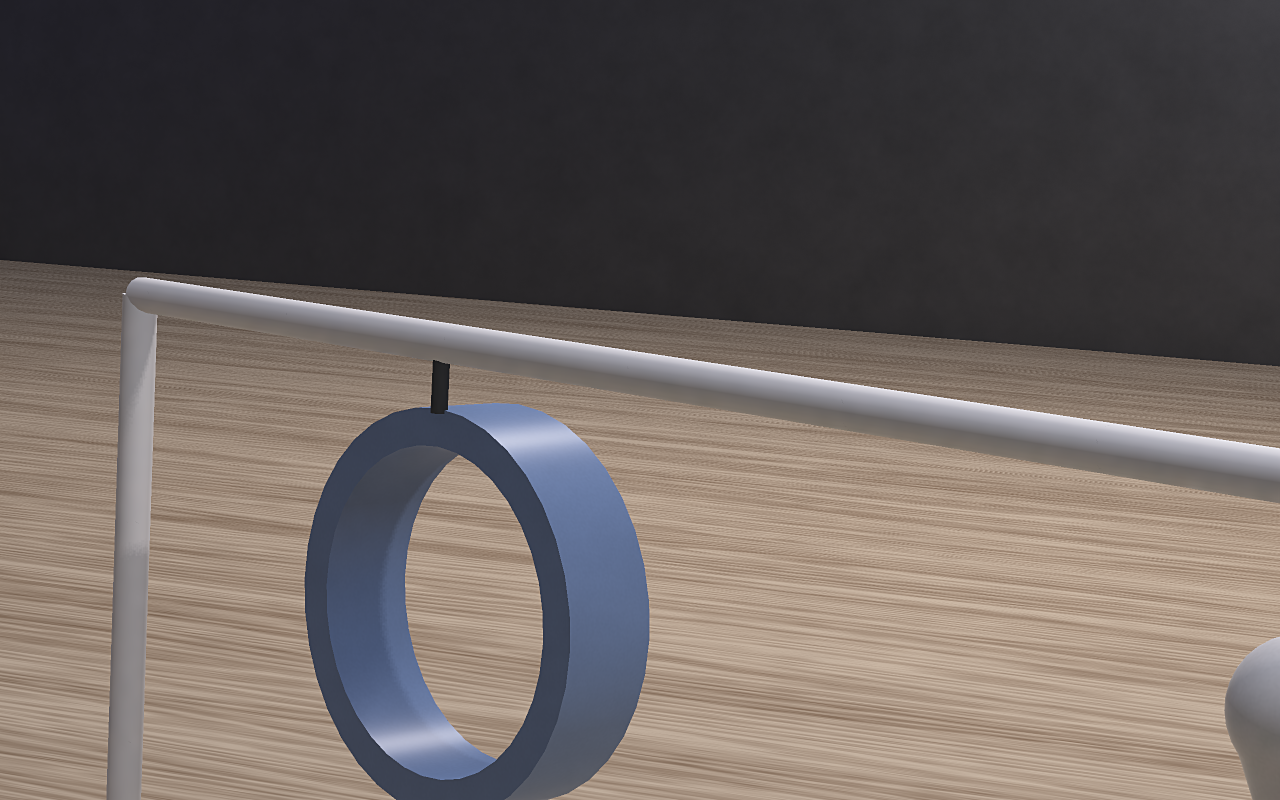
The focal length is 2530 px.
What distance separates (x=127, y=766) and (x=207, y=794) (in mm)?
360

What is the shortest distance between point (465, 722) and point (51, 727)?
0.184m

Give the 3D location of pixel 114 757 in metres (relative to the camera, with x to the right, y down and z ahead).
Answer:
(-0.137, 0.093, 0.661)

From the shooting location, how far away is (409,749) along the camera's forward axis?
59.2cm

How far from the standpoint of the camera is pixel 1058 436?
1.455 ft

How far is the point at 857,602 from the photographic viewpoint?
149.6cm

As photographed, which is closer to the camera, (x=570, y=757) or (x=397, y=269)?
(x=570, y=757)

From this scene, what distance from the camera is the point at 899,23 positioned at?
339.5 cm

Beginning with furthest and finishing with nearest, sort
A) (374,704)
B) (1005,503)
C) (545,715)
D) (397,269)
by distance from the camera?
(397,269), (1005,503), (374,704), (545,715)

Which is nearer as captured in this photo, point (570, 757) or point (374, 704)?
point (570, 757)

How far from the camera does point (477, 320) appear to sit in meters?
3.288

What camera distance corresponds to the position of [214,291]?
62.5 cm

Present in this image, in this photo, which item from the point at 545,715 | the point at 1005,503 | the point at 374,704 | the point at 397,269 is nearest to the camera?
the point at 545,715

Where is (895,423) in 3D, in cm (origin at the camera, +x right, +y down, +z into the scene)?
(4.7, 0.4, 46.9)

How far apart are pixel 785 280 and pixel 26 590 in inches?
85.35

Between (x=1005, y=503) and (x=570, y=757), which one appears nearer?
(x=570, y=757)

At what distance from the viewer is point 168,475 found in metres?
1.837

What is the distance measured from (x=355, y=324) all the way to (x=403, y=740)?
0.099 m

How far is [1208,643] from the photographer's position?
4.698 ft

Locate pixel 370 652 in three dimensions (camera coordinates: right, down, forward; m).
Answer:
(-0.065, 0.061, 0.607)

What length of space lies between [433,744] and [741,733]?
0.578 meters

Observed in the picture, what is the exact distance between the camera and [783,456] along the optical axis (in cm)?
212.7

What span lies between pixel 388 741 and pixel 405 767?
0.037 ft
